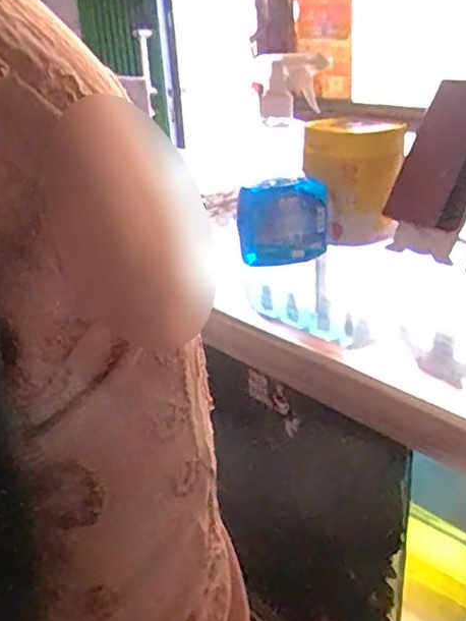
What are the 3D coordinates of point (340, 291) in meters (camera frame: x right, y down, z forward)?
(0.129, -0.023, 0.788)

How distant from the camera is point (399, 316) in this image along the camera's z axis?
0.72 metres

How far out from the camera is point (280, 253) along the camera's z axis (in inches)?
27.98

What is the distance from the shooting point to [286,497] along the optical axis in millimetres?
613

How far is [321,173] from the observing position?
763 mm

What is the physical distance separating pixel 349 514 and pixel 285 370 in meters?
0.14

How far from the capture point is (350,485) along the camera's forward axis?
0.55 meters

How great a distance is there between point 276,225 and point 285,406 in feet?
0.73

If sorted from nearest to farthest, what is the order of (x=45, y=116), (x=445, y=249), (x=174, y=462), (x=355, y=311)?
(x=45, y=116), (x=174, y=462), (x=445, y=249), (x=355, y=311)

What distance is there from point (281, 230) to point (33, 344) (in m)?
0.53

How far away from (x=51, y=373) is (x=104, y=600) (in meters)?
0.11

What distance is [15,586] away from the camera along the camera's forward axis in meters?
0.24

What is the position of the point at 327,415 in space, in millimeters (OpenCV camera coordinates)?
(76, 85, 529)

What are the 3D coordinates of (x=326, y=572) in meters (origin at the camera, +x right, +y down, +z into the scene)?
(0.085, 0.240, 0.600)

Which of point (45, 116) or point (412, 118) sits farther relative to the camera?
point (412, 118)

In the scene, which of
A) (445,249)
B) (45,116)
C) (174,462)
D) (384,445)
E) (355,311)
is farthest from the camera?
(355,311)

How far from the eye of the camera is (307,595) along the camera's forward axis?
2.060 feet

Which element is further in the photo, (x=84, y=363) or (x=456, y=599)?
(x=456, y=599)

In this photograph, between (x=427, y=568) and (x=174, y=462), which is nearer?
(x=174, y=462)

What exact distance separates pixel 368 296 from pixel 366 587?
324 millimetres

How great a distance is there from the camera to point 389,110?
2.530 feet

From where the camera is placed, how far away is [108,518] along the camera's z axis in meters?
0.24

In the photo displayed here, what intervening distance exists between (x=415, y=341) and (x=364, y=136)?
0.24m
